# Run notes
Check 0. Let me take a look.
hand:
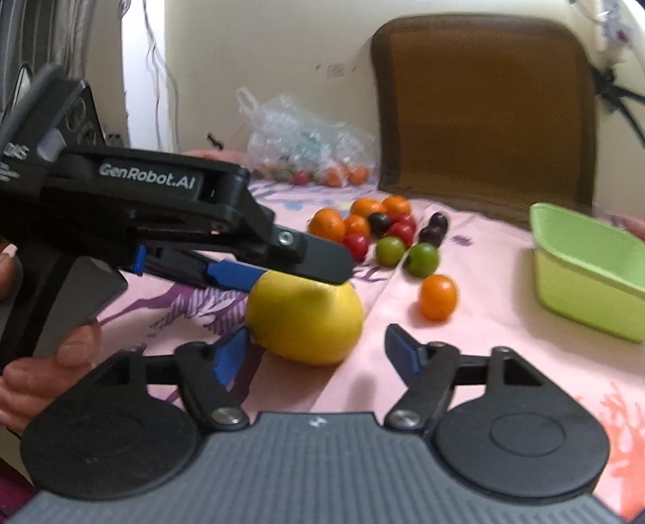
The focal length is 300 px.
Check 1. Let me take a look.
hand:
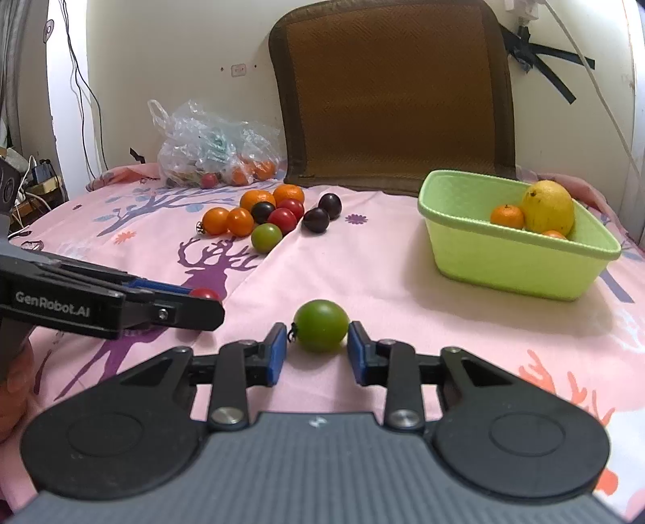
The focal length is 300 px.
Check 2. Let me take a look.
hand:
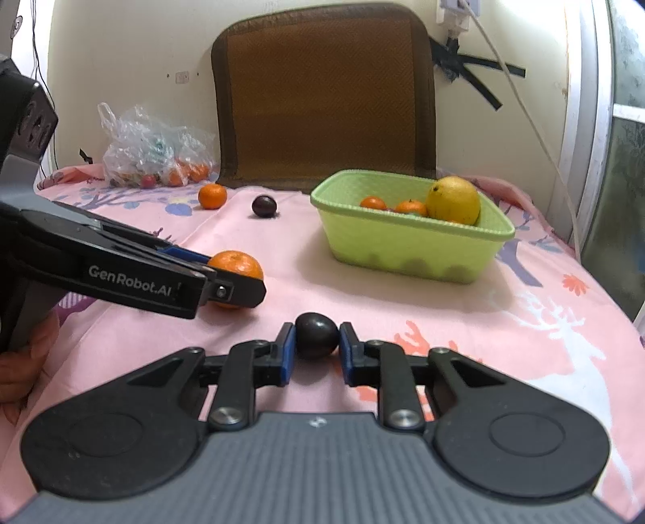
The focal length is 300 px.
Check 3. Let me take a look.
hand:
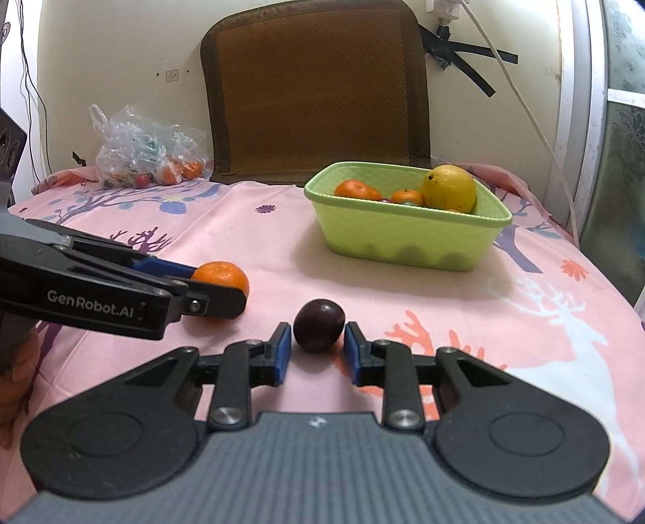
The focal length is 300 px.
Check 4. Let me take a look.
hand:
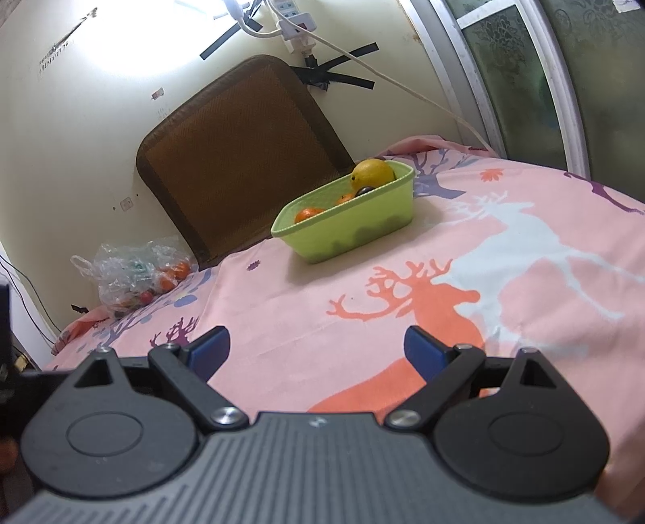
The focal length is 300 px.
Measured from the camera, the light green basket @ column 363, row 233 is 0.306 m away.
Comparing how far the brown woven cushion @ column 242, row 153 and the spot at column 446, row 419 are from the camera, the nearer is the spot at column 446, row 419.
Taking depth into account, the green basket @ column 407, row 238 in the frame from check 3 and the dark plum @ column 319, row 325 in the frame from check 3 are 0.112 m apart.
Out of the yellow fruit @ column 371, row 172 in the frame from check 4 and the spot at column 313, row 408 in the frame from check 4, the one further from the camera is the yellow fruit @ column 371, row 172 in the frame from check 4.
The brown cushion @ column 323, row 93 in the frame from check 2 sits 0.433 m from the camera.
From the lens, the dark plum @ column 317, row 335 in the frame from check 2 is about 0.131 m away.
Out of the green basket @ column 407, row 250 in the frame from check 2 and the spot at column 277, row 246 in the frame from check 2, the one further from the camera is the spot at column 277, row 246 in the frame from check 2.
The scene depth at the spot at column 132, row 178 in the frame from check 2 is 0.473 m.
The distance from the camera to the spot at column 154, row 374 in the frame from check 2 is 0.071 m.
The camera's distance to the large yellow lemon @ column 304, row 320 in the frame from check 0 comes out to 0.129 m.
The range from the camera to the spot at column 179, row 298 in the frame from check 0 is 0.226 m.
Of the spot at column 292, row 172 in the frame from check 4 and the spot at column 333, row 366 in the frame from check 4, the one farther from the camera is the spot at column 292, row 172 in the frame from check 4.
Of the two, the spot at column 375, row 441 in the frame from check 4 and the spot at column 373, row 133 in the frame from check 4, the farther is the spot at column 373, row 133 in the frame from check 4.
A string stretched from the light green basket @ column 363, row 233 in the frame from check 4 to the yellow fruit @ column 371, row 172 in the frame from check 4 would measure 0.106 m.
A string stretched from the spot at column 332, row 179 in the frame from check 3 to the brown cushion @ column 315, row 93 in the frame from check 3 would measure 0.218 m.
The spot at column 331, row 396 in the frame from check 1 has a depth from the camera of 0.133 m.
